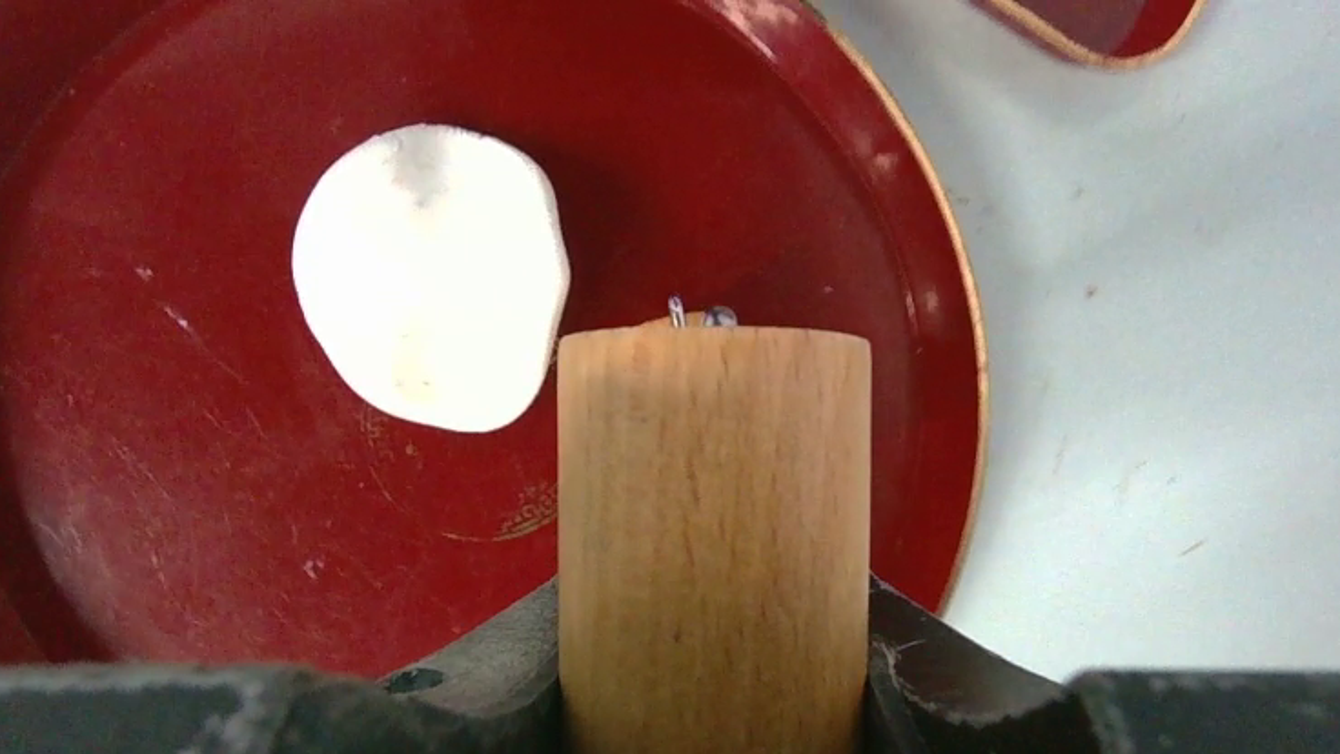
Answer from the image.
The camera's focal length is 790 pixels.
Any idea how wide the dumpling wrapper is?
7.5cm
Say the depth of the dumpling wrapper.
21.6cm
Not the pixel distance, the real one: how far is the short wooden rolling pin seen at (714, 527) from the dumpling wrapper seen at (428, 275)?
17.1cm
